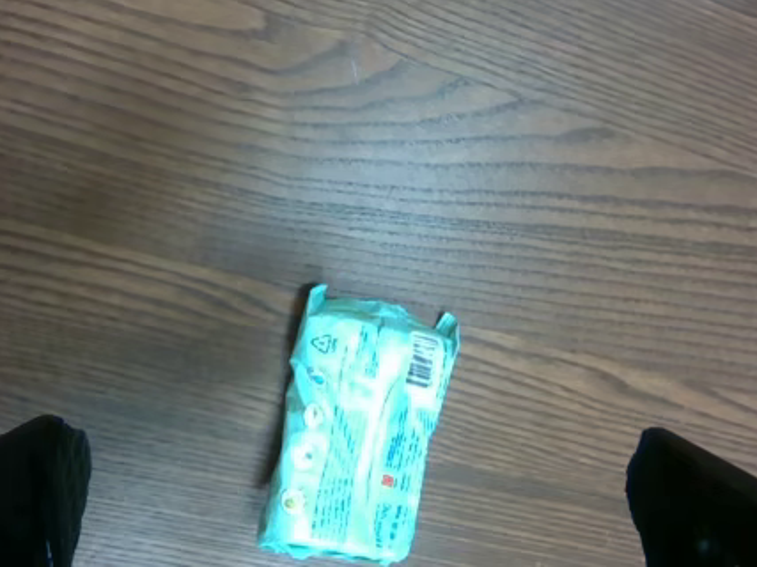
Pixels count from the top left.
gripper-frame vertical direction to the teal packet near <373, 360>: Down.
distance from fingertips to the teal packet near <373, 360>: 17.4 cm.
